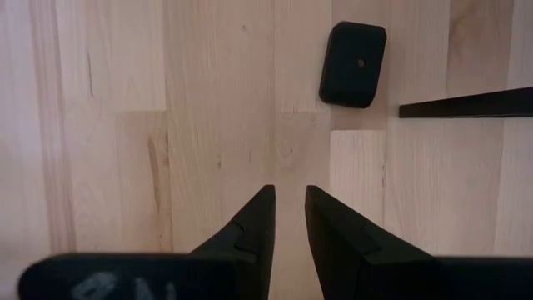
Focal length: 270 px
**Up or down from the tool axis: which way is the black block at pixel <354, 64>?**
You'd move up.

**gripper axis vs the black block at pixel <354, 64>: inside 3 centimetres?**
No.

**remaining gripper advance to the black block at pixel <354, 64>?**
0.115 metres in the pointing direction.

